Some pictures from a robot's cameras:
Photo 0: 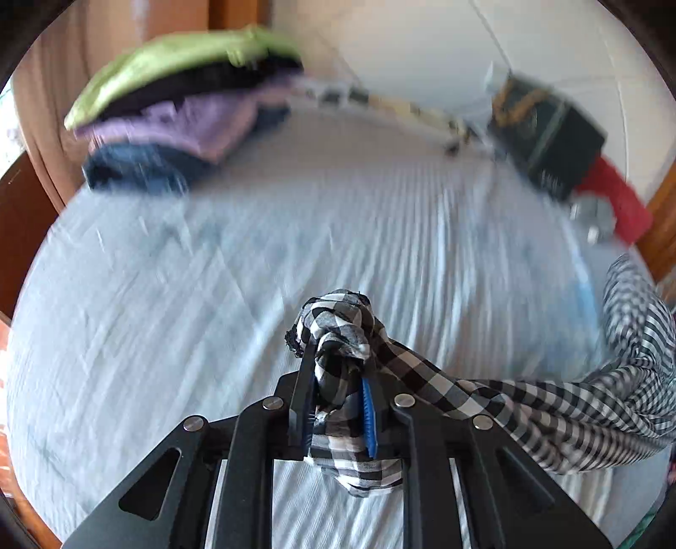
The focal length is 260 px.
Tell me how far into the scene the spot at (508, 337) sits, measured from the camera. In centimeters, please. The depth is 25.7 cm.
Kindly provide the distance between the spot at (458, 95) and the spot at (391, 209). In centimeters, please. About 50.5 cm, straight-line.
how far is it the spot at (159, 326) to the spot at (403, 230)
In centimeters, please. I'd say 30.9 cm.
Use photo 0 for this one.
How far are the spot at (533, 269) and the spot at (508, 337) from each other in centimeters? It's about 16.7 cm.
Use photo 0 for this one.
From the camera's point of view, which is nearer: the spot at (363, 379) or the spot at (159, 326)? Looks like the spot at (363, 379).
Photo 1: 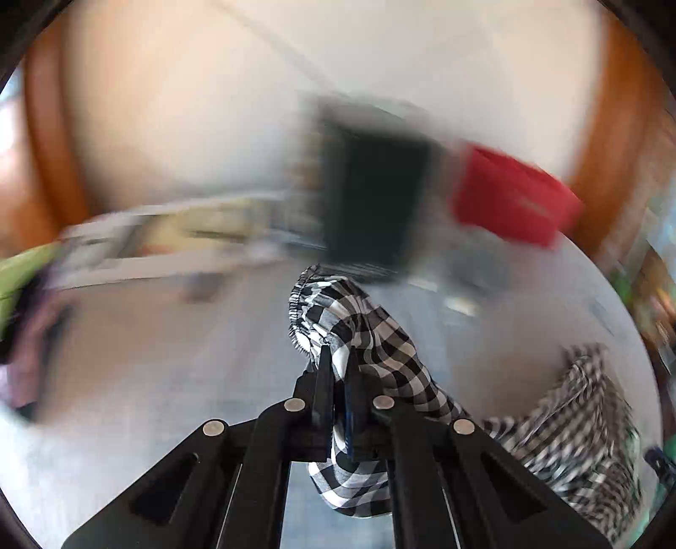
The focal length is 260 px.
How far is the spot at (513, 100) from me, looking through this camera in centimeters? That's 44.0 cm.
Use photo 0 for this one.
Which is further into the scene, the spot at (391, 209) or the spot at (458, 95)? That's the spot at (458, 95).
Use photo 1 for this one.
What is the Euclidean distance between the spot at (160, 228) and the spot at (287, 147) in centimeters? Roughly 33.7 cm.
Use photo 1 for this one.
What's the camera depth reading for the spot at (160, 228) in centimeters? Maybe 40.9 cm.
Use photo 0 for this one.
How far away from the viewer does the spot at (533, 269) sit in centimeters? 33.7 cm.
